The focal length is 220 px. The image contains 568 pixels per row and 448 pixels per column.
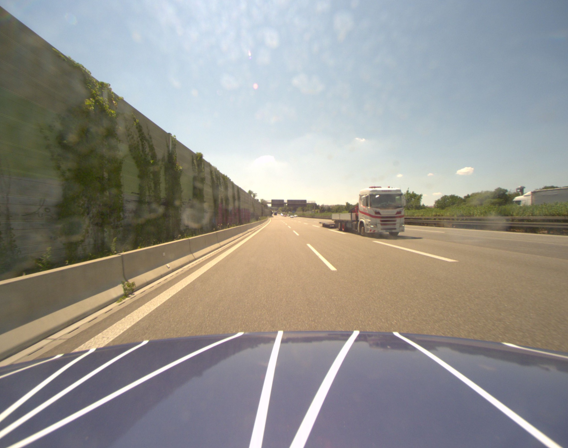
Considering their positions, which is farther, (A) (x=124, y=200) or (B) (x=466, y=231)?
(B) (x=466, y=231)

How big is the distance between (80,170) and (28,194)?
4.42 feet

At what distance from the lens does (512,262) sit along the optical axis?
762 centimetres

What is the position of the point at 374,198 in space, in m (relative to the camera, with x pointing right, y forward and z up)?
(6.93, 17.28, 1.98)

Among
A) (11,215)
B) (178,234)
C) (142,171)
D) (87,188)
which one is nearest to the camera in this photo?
(11,215)

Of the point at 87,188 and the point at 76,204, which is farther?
the point at 87,188

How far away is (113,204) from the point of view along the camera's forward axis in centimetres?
671

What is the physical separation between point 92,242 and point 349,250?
981cm

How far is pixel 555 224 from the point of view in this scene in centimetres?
1508

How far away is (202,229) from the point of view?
14.7 metres

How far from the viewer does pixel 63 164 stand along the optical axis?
517 cm

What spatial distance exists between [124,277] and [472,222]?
2674 cm

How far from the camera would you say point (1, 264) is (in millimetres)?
4020

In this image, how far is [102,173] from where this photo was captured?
629 centimetres

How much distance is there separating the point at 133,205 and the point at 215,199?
9803 millimetres

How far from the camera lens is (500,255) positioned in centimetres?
895

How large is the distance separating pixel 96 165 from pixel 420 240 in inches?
629

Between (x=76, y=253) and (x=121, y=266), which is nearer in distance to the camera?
(x=121, y=266)

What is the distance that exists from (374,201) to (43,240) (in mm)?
19580

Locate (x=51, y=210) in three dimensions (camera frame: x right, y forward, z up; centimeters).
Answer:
(-529, 501, 31)

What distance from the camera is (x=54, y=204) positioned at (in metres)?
5.07

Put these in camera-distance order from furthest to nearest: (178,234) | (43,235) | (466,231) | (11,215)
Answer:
(466,231) → (178,234) → (43,235) → (11,215)

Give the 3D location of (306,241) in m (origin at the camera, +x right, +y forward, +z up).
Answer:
(1.43, 14.85, -1.15)
